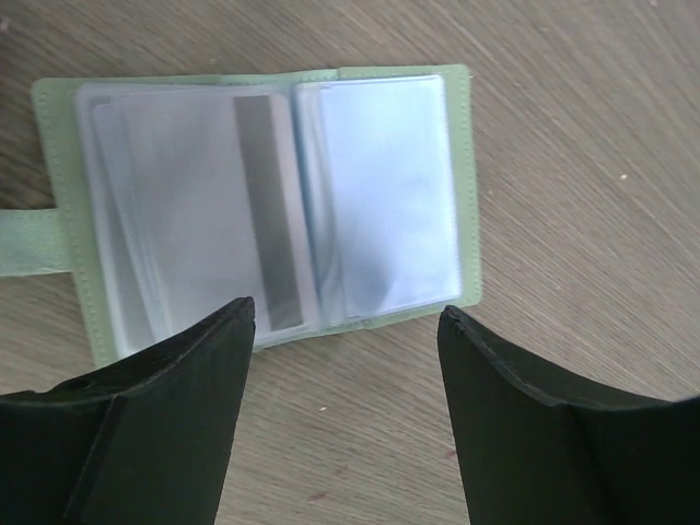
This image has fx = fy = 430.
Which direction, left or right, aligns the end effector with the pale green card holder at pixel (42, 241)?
left

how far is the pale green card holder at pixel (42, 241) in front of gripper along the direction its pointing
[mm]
13 mm

